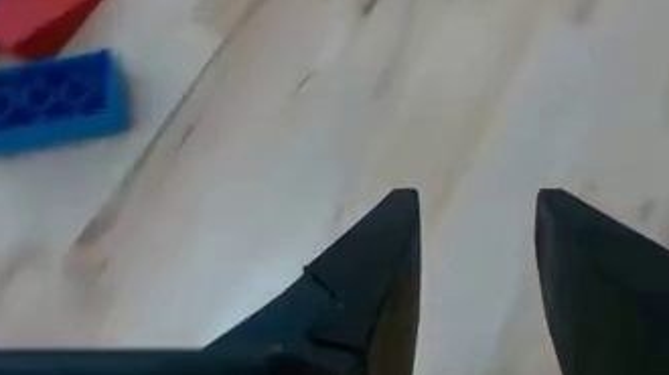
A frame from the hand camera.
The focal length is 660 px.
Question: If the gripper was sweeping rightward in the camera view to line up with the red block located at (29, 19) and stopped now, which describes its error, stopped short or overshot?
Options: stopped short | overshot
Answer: overshot

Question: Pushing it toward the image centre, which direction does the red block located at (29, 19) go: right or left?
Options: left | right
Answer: right

